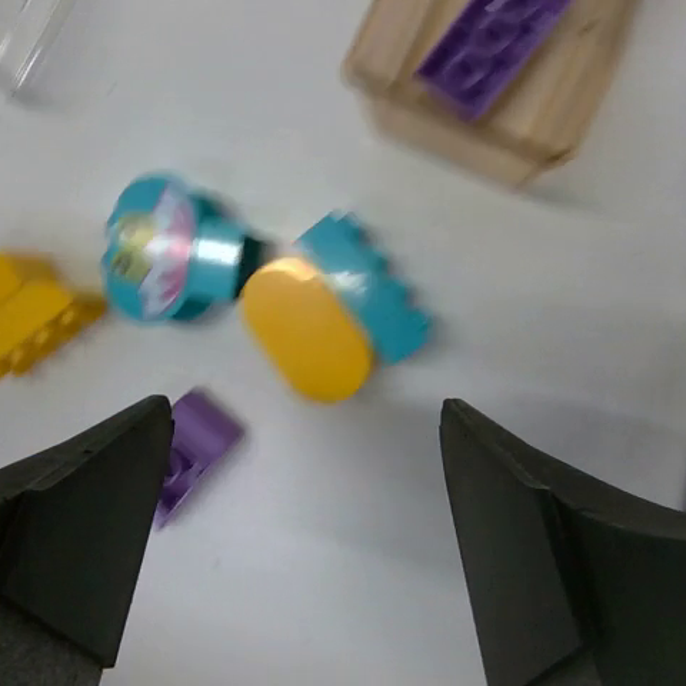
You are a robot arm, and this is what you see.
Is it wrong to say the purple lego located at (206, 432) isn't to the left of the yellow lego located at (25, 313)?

no

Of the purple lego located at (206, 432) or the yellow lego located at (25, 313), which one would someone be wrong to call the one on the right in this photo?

the yellow lego

